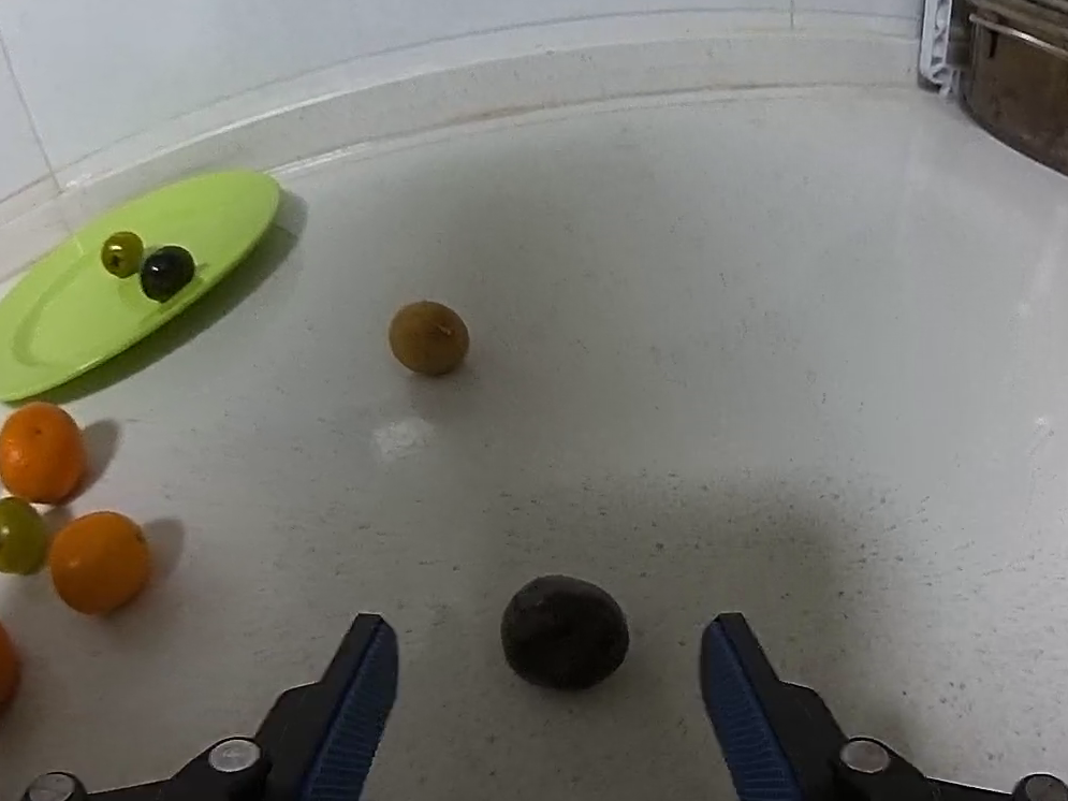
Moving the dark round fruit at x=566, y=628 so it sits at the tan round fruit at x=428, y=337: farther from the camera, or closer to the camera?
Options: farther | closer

farther

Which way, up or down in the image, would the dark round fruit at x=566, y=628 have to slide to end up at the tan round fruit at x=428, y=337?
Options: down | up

up

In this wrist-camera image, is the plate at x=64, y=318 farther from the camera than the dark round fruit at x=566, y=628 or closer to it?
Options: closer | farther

farther

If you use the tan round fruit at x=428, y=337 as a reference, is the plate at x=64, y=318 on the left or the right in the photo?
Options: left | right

left

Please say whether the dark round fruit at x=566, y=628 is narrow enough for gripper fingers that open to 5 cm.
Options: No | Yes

Yes

